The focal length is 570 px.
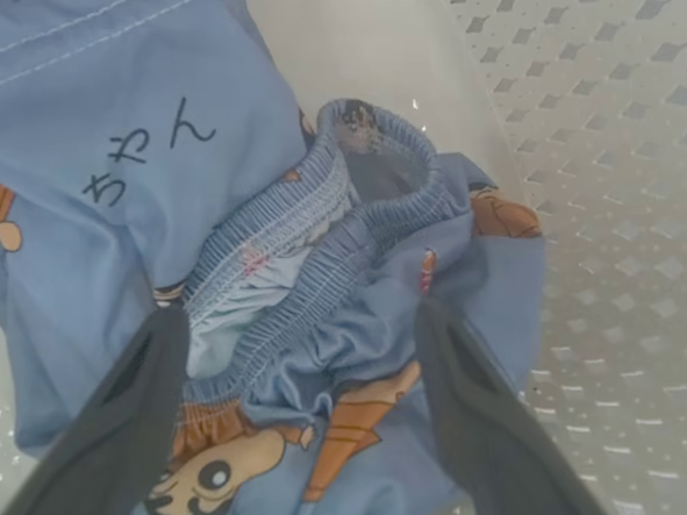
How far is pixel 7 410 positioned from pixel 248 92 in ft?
0.448

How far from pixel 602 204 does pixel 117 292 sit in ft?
0.494

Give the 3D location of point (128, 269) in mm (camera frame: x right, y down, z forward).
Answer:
(-56, 3, 146)

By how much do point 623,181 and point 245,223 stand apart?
11.6 centimetres

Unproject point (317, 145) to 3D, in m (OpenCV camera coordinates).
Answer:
(-0.008, -0.032, 0.161)

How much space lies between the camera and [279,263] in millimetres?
156

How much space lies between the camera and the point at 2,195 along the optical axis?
14.4 centimetres

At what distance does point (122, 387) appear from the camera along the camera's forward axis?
8.4 centimetres

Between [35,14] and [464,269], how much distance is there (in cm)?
13.1

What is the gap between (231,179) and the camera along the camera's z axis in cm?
14.3

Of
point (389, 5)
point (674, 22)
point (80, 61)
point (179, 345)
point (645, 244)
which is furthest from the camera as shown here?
point (389, 5)

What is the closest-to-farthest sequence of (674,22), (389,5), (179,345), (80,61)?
(179,345) → (80,61) → (674,22) → (389,5)

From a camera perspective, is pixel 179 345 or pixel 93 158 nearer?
pixel 179 345

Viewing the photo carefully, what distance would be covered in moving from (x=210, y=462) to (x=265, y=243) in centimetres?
5.7

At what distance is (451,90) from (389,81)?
2.4 centimetres

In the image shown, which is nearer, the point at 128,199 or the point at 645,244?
the point at 128,199

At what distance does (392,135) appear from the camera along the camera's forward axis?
0.179 meters

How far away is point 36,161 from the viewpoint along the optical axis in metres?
0.125

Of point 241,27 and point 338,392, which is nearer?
point 241,27

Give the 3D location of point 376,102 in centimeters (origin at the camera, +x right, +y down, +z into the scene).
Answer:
(1.2, -5.8, 21.4)

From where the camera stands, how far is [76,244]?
0.143 meters

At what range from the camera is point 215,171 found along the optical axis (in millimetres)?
138

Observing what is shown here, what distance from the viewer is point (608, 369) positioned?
0.585ft
